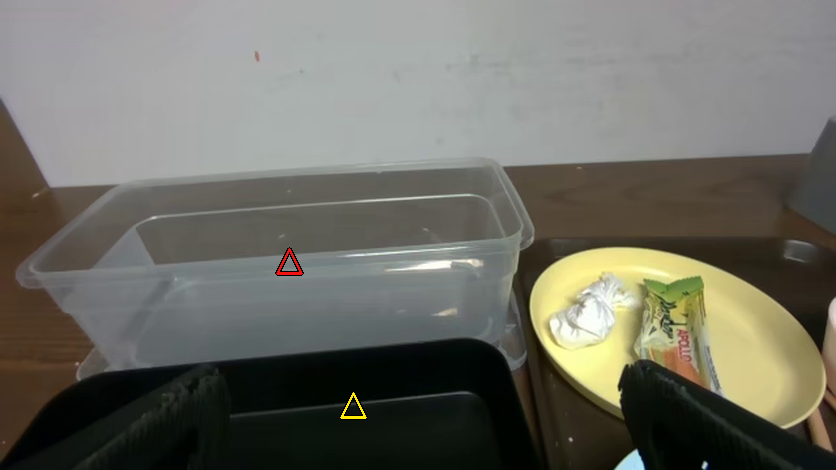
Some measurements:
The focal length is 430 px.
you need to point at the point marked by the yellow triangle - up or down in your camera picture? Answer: down
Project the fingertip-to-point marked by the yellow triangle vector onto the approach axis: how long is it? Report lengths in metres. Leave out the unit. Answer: 0.130
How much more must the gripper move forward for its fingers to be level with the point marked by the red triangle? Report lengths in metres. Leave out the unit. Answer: 0.151
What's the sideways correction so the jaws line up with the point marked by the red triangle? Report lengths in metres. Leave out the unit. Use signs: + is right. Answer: -0.079
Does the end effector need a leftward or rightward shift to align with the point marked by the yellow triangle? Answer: left
